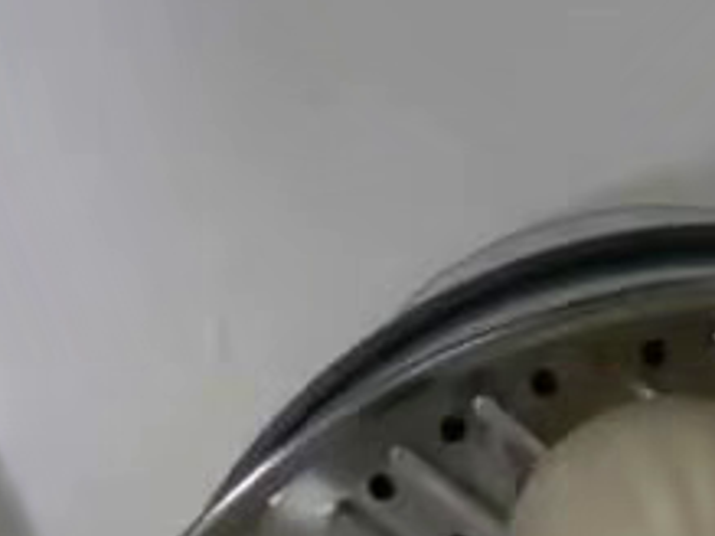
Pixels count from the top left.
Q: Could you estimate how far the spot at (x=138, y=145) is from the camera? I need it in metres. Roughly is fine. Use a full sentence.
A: The camera is separated from the spot at (x=138, y=145) by 0.42 m.
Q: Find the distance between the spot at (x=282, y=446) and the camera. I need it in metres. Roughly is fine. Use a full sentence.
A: From the lens, the spot at (x=282, y=446) is about 0.20 m away.
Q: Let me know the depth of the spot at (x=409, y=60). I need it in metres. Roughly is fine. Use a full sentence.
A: The z-distance from the camera to the spot at (x=409, y=60) is 0.40 m.
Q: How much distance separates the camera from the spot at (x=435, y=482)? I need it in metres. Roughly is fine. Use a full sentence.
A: The range from the camera to the spot at (x=435, y=482) is 0.26 m.
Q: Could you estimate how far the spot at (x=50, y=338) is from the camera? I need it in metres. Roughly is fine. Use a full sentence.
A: The photo places the spot at (x=50, y=338) at a depth of 0.43 m.
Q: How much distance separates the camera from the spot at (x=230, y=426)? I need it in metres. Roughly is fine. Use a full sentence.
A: The photo places the spot at (x=230, y=426) at a depth of 0.43 m.
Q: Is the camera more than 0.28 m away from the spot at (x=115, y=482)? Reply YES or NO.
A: YES
